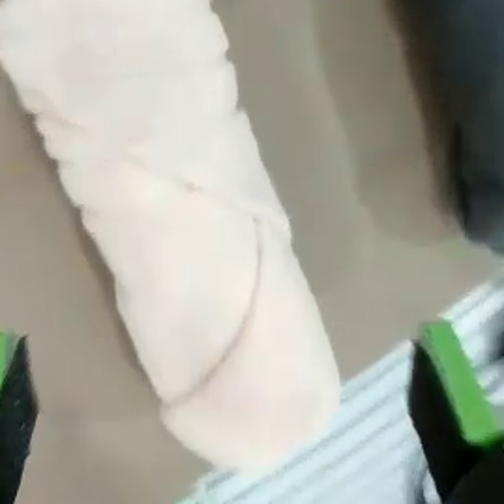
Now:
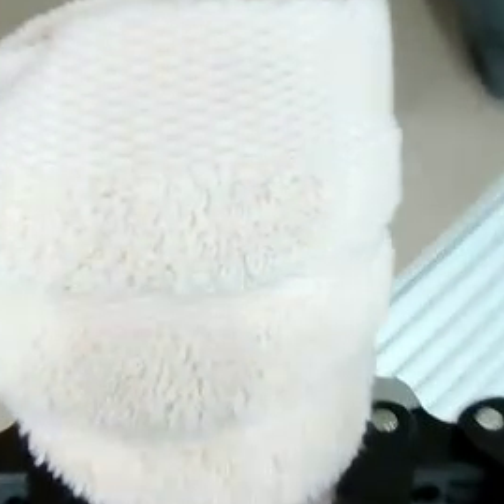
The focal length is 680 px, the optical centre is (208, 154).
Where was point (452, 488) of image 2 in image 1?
on the gripper
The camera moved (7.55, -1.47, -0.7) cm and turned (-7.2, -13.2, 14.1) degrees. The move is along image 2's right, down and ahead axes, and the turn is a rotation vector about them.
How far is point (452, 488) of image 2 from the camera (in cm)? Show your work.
Same point in image 1: it moves with the camera, so can't triangulate
Depth ≈ 9.6 cm
